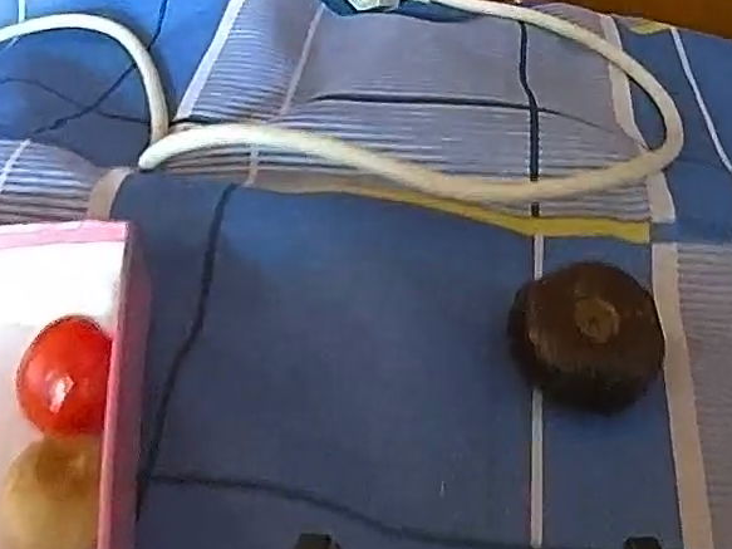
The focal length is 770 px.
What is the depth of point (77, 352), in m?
0.154
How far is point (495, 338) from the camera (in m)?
0.206
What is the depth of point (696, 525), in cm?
17.9
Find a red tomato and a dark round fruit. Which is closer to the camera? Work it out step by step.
Red tomato: at (67, 363), depth ~ 15.3 cm
Dark round fruit: at (583, 323), depth ~ 19.2 cm
Compare the depths: 15.3 < 19.2
Answer: red tomato
